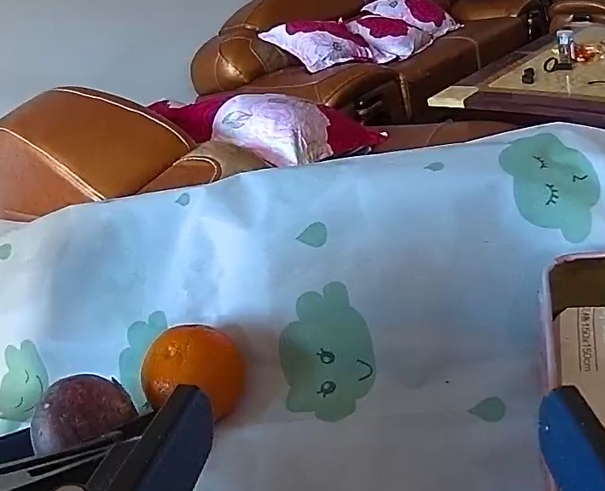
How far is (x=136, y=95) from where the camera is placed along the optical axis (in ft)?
7.890

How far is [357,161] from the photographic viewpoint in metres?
0.256

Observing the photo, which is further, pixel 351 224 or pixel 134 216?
pixel 134 216

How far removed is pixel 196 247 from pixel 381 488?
0.148 m

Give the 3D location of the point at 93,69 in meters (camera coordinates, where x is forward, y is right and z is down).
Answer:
(2.219, -0.994, -0.811)

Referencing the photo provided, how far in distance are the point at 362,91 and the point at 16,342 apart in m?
1.934

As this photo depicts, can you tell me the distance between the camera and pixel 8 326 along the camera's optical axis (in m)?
0.282

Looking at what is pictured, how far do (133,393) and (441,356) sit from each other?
15.3 centimetres

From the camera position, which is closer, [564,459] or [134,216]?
[564,459]

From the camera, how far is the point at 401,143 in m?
1.439

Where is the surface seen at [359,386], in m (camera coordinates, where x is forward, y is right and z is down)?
(0.218, 0.024, 0.060)

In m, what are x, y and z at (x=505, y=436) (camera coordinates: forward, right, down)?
(0.174, 0.073, 0.071)

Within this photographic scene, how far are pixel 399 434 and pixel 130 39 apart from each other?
2.533 meters

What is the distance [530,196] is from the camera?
0.208 meters

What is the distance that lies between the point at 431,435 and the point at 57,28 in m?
2.437

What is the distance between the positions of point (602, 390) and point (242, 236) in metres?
0.174

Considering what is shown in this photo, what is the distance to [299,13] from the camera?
259.9 centimetres

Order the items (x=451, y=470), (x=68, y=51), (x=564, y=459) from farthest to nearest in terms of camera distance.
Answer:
(x=68, y=51), (x=451, y=470), (x=564, y=459)

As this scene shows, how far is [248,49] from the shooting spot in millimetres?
2378

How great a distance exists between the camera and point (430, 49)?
98.65 inches

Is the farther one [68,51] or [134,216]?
[68,51]

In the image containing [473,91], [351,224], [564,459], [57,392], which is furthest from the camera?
[473,91]

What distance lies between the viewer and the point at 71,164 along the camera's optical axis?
106.3 centimetres
